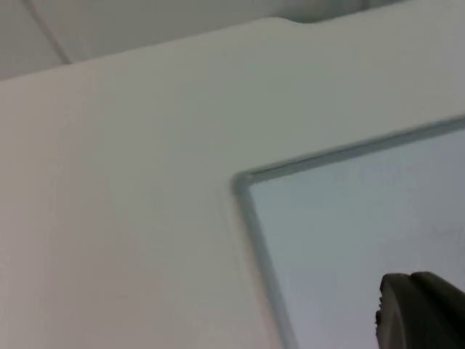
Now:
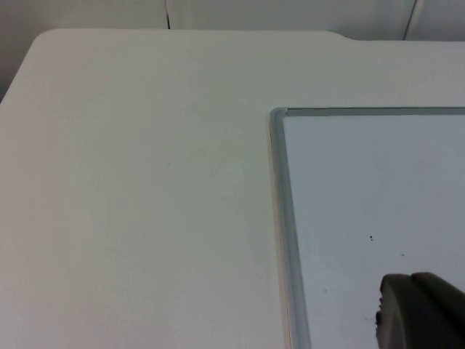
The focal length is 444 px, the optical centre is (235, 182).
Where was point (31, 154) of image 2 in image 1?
out of view
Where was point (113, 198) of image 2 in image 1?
out of view
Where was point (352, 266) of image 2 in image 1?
out of view
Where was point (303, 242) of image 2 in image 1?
out of view
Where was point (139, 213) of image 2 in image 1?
out of view
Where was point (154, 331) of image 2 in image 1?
out of view
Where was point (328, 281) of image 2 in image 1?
out of view
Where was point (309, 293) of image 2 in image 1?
out of view
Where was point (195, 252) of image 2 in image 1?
out of view
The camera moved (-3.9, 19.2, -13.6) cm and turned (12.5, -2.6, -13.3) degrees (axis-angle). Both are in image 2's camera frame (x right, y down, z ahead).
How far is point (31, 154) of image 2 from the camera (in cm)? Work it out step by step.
Match in image 1: out of view, so can't triangulate
Depth by eye ≈ 53.8 cm
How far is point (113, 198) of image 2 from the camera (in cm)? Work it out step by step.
Match in image 1: out of view, so can't triangulate
Depth by eye ≈ 49.6 cm
